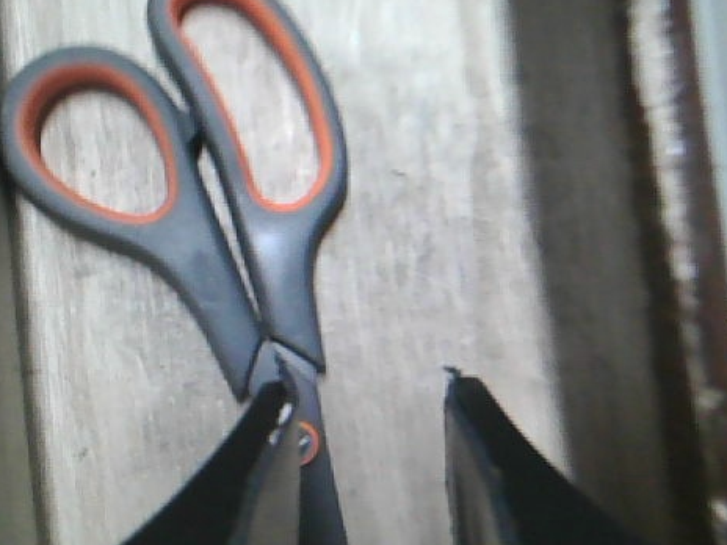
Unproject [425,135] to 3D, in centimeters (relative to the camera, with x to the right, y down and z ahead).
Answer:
(1.8, -3.9, 21.4)

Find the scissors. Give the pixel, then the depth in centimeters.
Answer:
[234,198], 19.4 centimeters

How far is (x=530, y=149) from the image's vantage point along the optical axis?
0.721ft

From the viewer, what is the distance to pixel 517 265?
214 mm

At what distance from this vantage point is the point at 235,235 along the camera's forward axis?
196 mm

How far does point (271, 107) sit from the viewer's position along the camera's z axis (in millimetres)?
206

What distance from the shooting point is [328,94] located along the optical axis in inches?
8.05

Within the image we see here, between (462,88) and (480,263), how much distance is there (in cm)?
5.1

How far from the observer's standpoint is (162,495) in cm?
19.1

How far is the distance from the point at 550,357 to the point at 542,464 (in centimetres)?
12.6

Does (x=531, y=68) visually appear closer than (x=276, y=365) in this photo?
No

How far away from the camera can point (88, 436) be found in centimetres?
18.8

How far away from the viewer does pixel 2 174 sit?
188 mm

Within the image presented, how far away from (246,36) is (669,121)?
12.7 centimetres

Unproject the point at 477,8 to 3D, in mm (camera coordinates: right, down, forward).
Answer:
(34, -78, 223)

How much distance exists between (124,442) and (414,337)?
77mm
